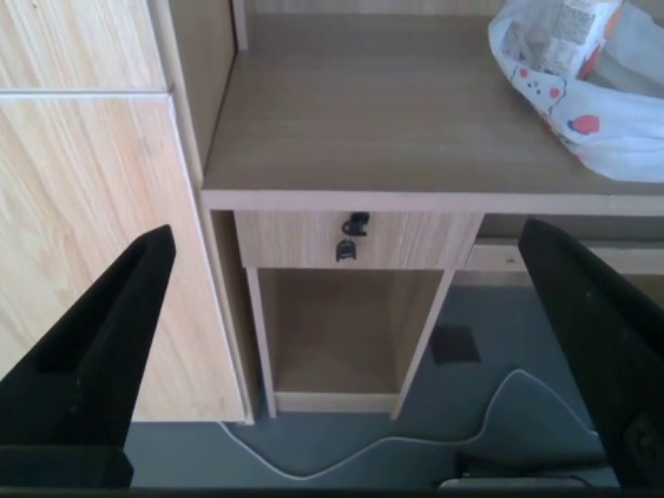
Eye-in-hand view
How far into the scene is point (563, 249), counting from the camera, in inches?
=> I'd say 5in.
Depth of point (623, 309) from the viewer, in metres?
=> 0.09m, roughly.
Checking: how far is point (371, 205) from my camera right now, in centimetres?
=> The camera is 50cm from point (371, 205).
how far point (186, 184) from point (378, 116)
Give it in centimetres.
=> About 26cm, straight-line.
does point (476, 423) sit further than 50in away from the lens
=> no
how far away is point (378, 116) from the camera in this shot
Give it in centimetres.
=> 59cm, roughly.
